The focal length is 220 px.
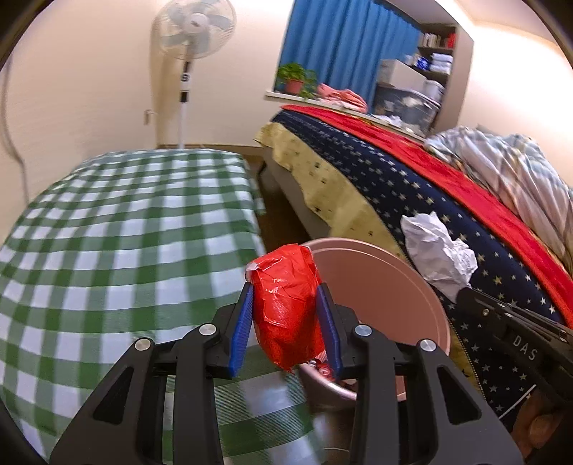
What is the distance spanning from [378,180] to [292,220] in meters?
0.630

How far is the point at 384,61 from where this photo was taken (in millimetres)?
1721

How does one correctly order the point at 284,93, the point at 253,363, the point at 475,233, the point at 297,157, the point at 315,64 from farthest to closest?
1. the point at 315,64
2. the point at 284,93
3. the point at 297,157
4. the point at 475,233
5. the point at 253,363

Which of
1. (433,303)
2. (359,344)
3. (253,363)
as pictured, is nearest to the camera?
(359,344)

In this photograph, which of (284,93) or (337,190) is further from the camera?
(284,93)

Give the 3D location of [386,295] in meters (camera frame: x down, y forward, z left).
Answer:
(0.108, 0.342, -0.173)

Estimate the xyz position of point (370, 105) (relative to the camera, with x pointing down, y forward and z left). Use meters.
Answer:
(-1.486, 2.121, -0.970)

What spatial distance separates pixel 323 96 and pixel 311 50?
2.256 feet

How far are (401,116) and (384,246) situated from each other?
2152 millimetres

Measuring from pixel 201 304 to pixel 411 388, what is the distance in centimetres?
18.0

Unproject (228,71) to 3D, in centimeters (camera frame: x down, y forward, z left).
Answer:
(-107.3, 112.9, 38.2)

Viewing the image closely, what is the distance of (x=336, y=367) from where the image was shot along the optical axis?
6.4 cm

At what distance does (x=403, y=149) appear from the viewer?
0.418m

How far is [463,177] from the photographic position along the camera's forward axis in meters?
0.435

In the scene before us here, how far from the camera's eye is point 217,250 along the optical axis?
24.4 cm

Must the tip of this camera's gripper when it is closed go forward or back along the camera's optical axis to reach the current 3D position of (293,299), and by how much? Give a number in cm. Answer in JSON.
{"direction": "back", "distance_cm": 1.9}

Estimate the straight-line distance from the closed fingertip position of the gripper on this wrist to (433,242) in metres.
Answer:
0.115

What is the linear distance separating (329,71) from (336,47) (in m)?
0.321

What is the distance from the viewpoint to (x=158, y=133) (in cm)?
123.3

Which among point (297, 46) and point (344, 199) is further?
point (297, 46)

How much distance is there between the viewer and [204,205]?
31.9 centimetres

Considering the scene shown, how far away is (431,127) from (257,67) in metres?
1.968

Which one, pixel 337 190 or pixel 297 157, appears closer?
pixel 337 190

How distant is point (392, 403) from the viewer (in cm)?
4.0

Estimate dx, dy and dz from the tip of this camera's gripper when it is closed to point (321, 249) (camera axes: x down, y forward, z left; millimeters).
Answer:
(-11, 197, -52)

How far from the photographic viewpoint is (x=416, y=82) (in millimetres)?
1718

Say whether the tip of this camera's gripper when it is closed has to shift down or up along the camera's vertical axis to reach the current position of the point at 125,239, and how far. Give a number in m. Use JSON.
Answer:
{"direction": "up", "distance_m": 0.027}
